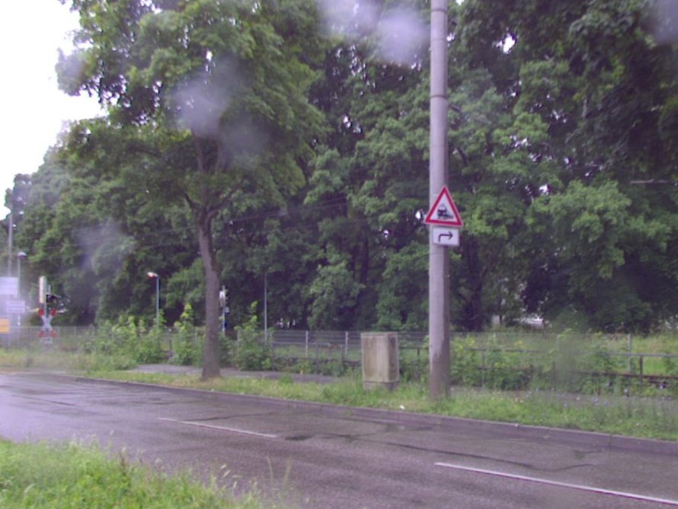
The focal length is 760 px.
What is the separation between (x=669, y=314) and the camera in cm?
3352

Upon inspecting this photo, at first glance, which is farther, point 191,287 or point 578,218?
point 191,287

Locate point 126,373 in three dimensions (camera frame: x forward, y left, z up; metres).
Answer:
(21.89, 6.07, -3.33)

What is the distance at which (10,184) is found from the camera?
69984mm

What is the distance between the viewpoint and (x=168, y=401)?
16402 millimetres

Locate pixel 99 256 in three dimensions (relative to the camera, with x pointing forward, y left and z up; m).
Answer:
(53.33, 16.40, -0.18)

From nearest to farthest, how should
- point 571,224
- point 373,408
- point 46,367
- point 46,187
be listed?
point 373,408 < point 46,367 < point 571,224 < point 46,187

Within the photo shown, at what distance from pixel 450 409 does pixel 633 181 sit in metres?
22.2

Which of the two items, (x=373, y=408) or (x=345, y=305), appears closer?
(x=373, y=408)

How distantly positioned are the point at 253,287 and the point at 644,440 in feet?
107

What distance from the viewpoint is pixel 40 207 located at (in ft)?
204

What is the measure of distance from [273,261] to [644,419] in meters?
28.2

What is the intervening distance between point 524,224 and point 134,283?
29151 mm

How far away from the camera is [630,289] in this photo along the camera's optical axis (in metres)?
32.8

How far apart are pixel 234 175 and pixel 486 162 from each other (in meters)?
23.2

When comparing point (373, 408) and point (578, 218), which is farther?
point (578, 218)

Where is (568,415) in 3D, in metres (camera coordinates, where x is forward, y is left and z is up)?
(11.81, -3.62, -2.47)

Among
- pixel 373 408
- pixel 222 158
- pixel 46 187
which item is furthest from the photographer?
pixel 46 187

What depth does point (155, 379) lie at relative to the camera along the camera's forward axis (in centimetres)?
2048

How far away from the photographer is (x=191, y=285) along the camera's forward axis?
154 ft

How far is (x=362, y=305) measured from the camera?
40183 mm

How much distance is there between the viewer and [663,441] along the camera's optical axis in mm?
9939

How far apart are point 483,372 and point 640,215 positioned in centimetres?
1802
